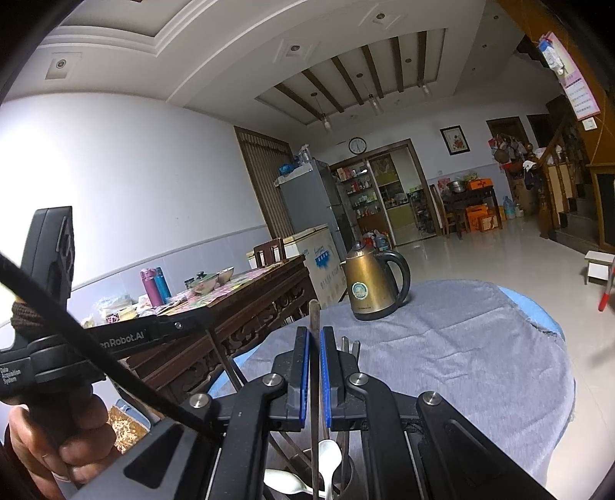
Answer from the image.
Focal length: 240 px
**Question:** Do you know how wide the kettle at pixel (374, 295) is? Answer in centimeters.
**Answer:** Around 19.3 centimetres.

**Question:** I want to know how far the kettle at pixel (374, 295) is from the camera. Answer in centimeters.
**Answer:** Around 67.1 centimetres.

